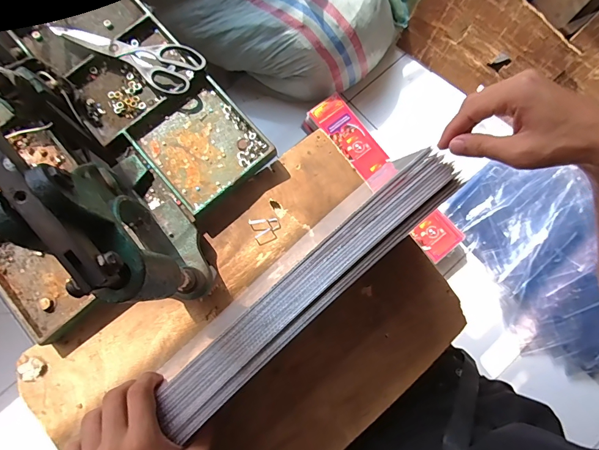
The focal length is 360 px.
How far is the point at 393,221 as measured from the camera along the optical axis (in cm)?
35.3

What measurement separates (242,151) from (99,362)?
31.0 centimetres

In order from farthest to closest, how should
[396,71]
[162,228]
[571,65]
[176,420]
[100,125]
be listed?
[396,71] → [571,65] → [100,125] → [162,228] → [176,420]

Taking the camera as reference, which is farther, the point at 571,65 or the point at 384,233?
the point at 571,65

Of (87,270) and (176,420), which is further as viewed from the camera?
(176,420)

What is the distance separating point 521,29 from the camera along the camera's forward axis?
1.057 meters

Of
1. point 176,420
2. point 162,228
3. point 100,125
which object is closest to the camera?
point 176,420

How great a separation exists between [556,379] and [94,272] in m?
1.333

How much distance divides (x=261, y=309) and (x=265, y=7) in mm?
964

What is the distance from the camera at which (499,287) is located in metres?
1.120

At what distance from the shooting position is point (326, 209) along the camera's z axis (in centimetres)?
47.2

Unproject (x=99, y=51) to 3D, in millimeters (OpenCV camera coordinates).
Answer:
(-257, -224, 463)

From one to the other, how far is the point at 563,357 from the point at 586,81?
2.719 ft

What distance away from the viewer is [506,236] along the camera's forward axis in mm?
1128

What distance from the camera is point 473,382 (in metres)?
0.481

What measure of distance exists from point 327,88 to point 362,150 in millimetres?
240

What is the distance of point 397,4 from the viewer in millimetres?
1231

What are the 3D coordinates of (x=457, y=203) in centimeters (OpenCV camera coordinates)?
(50.7, -7.0, 115.5)

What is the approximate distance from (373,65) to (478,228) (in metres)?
0.628

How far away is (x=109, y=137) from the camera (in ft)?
1.517

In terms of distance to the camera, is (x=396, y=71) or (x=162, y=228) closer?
(x=162, y=228)

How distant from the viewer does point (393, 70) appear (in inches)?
51.74

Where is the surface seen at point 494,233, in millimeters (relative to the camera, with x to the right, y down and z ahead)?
(616, 26, 1139)
